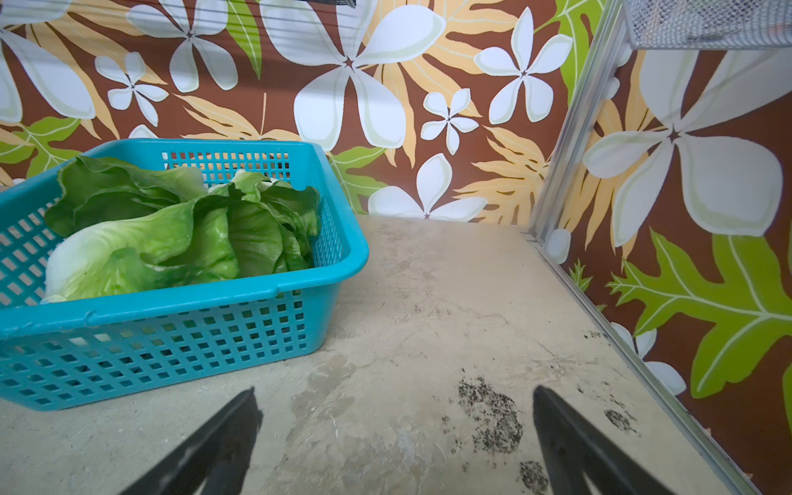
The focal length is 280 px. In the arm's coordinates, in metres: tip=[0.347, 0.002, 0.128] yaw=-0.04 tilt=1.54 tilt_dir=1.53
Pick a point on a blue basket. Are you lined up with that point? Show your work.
Blue basket: pixel (83, 351)
Going straight down, the gripper lands: below the image
Gap right in the image ≈ -0.178 m
Gap up in the image ≈ 0.054 m
Image right, in the arm's axes = (cos(yaw), sin(yaw)) = (cos(-0.04), sin(-0.04)) = (0.999, -0.040)
Image up, in the arm's axes = (-sin(yaw), cos(yaw)) = (0.040, 0.999)
Move = gap right × image right + gap up × image up = -0.178 × (0.999, -0.040) + 0.054 × (0.040, 0.999) = (-0.176, 0.061) m
New position = tip + move = (0.347, 0.002) + (-0.176, 0.061) = (0.171, 0.063) m
Distance to move = √((-0.176)² + 0.061²) = 0.186 m
Lined up (within 0.02 m)? 0.186 ≥ 0.02, so no
